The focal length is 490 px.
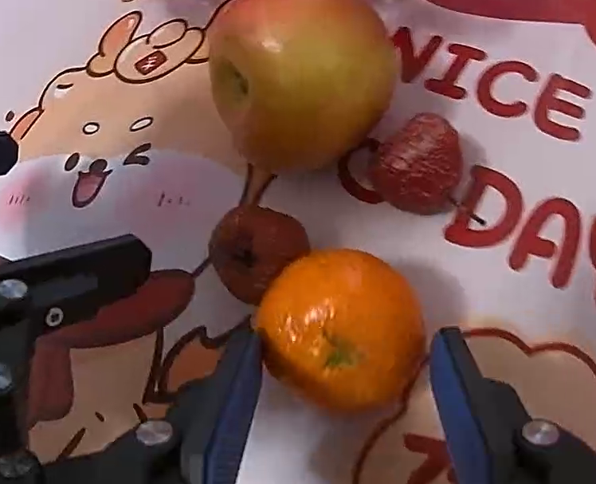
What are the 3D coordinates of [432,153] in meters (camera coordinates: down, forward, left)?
(-0.027, 0.144, -0.041)

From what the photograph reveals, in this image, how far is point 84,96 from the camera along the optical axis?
239 millimetres

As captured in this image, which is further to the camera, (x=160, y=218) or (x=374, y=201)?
(x=160, y=218)

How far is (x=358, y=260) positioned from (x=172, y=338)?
81 millimetres

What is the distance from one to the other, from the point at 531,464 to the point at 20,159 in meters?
0.265

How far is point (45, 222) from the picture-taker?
8.21 inches

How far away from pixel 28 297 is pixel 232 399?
5.0 cm

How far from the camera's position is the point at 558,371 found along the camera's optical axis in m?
0.131

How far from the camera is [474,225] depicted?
0.158 meters

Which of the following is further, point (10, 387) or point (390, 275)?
point (390, 275)

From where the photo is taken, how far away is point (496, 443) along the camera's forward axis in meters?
0.076

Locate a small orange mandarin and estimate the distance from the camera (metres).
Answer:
(339,329), 0.115 metres

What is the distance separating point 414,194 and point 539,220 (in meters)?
0.046

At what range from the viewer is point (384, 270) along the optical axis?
12.3 centimetres

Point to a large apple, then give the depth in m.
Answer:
[304,74], 0.134 m

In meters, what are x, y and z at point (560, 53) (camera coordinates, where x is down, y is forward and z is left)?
(-0.081, 0.177, -0.113)

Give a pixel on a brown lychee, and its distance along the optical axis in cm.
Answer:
(256,249), 14.5 cm

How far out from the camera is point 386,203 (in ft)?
0.555

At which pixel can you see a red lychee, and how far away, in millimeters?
[414, 161], 145 millimeters

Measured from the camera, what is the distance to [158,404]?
0.524 feet

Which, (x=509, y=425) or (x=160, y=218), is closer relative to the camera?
(x=509, y=425)
